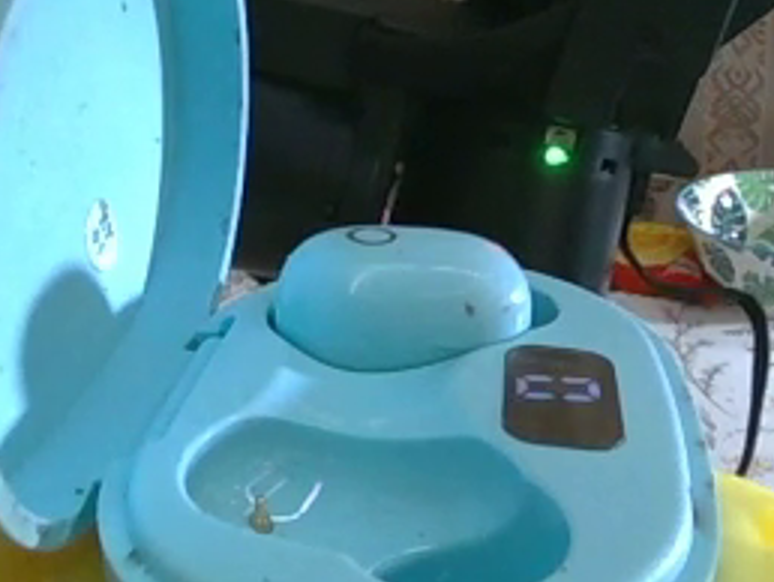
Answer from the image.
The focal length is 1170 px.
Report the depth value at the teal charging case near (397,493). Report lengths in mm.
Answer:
The teal charging case near (397,493) lies at roughly 78 millimeters from the camera.
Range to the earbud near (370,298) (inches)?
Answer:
In this image, the depth of the earbud near (370,298) is roughly 3.6 inches.
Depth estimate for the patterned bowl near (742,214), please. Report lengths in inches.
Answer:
In this image, the depth of the patterned bowl near (742,214) is roughly 27.5 inches.
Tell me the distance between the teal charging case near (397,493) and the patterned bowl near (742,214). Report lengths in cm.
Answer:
The distance of the teal charging case near (397,493) from the patterned bowl near (742,214) is about 65.4 centimeters.
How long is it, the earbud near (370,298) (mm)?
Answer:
End to end, the earbud near (370,298) spans about 20 millimeters.
